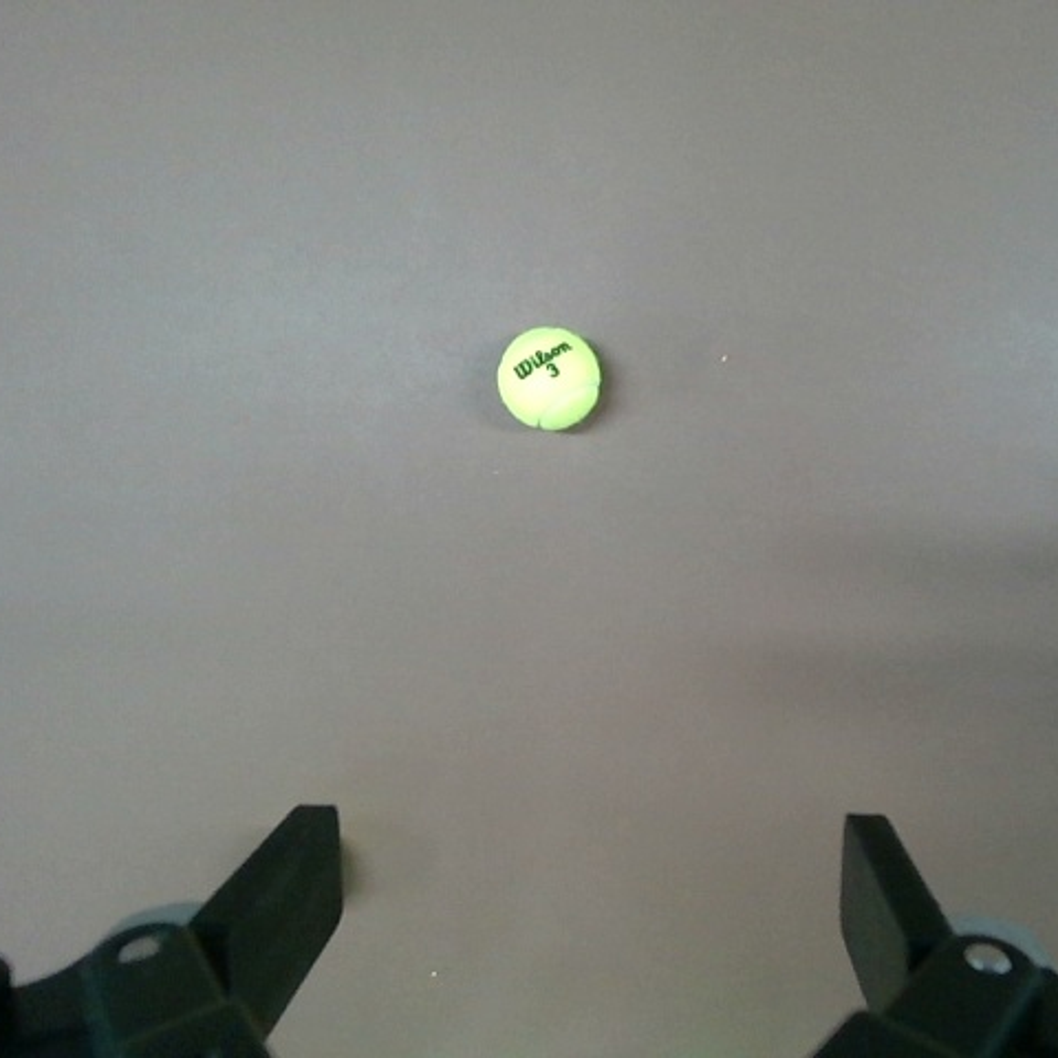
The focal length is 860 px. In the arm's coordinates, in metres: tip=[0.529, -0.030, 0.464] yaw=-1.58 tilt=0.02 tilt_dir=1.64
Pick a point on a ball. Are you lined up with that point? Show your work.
Ball: at (547, 373)
Spot straight below the gripper: (648, 565)
Offset right in the picture ~ -0.062 m
Offset up in the picture ~ 0.134 m
Picture right, in the arm's axes = (cos(yaw), sin(yaw)) = (cos(-1.58), sin(-1.58)) = (-0.009, -1.000)
Picture up, in the arm's axes = (-sin(yaw), cos(yaw)) = (1.000, -0.009)
Move = offset right * picture right + offset up * picture up = -0.062 * (-0.009, -1.000) + 0.134 * (1.000, -0.009) = (0.135, 0.061) m
Target = tip + move = (0.529, -0.030) + (0.135, 0.061) = (0.664, 0.031) m
Length of the move = sqrt(0.135**2 + 0.061**2) = 0.148 m
Lined up (within 0.02 m)? 0.148 >= 0.02, so no
